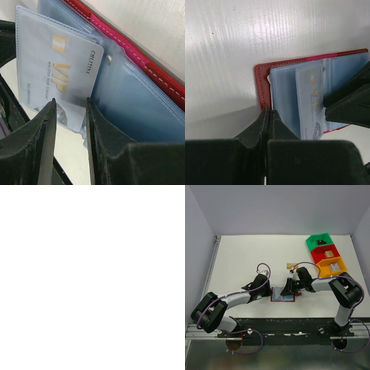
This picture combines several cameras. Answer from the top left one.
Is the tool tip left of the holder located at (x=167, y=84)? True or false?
true

